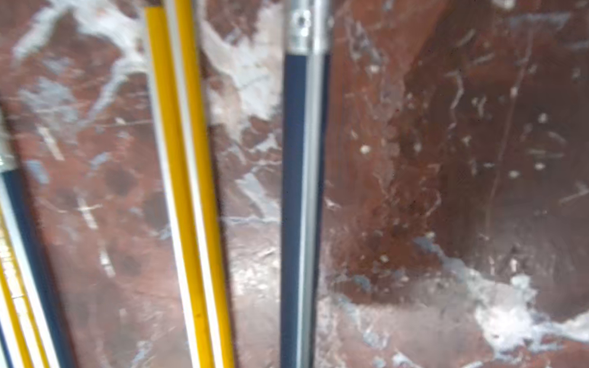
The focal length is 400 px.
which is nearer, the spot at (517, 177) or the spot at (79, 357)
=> the spot at (517, 177)
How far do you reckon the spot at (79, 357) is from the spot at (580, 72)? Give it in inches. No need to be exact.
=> around 7 inches
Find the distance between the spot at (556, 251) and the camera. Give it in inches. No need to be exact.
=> around 4 inches
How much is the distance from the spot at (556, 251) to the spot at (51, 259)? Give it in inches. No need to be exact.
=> around 6 inches
